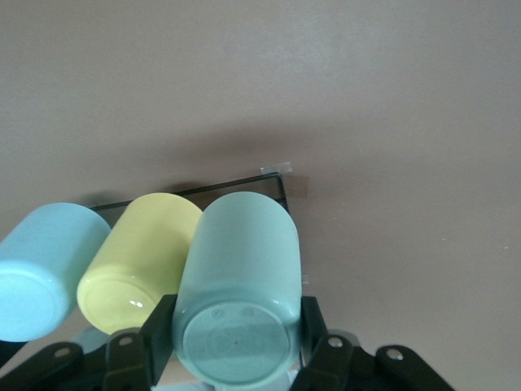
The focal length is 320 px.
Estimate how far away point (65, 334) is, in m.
0.393
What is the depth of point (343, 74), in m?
0.289
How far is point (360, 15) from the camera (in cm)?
27.4
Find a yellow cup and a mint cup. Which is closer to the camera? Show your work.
Yellow cup: pixel (138, 260), depth: about 18.4 cm
Mint cup: pixel (237, 269), depth: about 13.6 cm
Comparison: 13.6 < 18.4
Closer to the camera: mint cup
